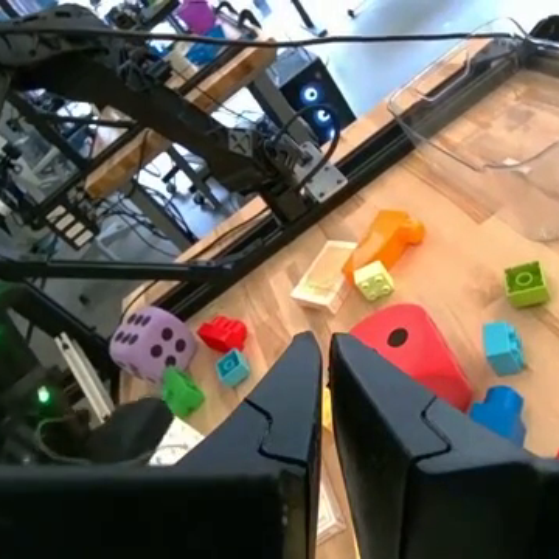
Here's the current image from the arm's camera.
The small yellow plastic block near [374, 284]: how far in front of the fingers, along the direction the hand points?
16.2 in forward.
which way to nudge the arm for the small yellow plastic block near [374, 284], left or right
Right, that's it.
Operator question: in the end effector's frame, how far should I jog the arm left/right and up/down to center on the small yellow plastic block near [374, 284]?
Move 3.4 in right and 5.6 in down.
